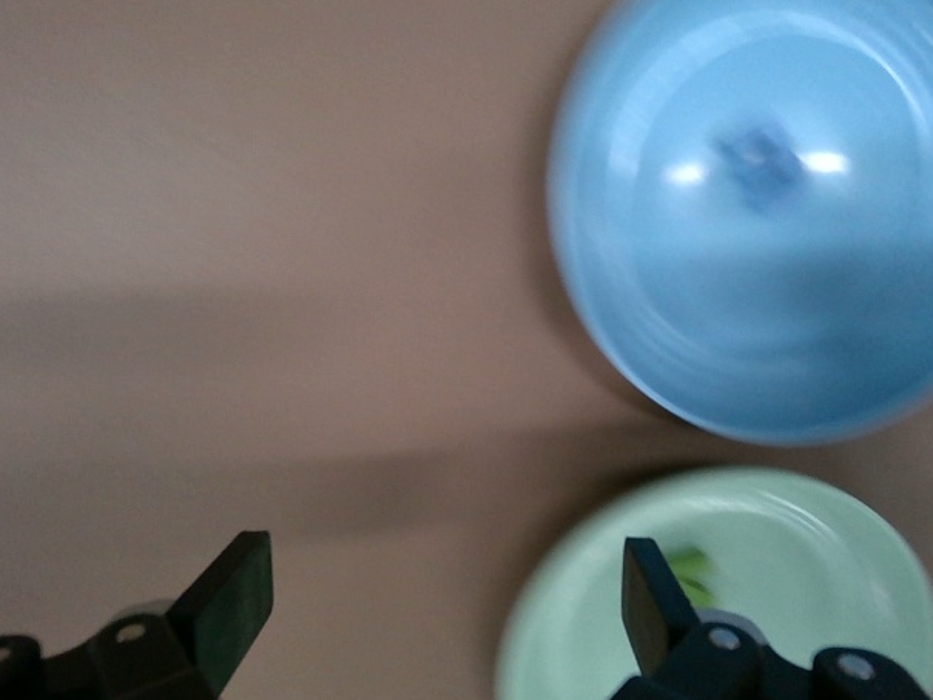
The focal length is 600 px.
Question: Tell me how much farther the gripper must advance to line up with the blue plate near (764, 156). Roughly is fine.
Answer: about 9 centimetres

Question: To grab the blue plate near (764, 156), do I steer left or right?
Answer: right

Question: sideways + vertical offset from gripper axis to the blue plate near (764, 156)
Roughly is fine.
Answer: right: 12 centimetres, up: 13 centimetres

